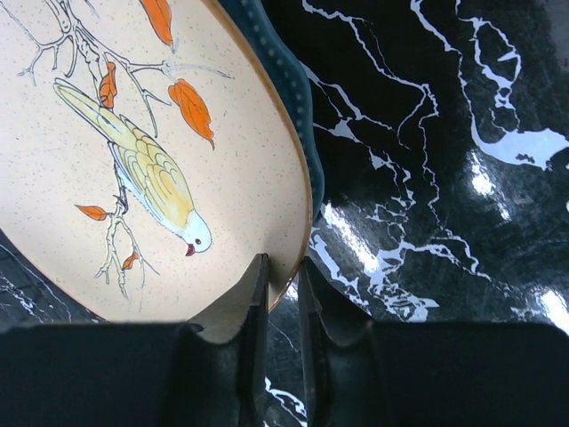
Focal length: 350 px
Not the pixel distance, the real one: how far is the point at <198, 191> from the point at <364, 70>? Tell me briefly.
3.2 in or so.
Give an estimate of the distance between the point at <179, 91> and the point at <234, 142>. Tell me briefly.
approx 1.0 in
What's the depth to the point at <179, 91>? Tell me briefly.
Roughly 4.8 in from the viewpoint.
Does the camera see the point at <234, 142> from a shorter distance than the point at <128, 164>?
yes
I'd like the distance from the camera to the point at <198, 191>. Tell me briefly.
The point at <198, 191> sits about 5.6 in away.
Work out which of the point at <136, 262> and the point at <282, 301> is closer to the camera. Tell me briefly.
The point at <136, 262> is closer to the camera.
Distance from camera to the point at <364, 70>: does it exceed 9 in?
no
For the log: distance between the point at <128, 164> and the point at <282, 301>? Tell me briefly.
Roughly 4.6 in.
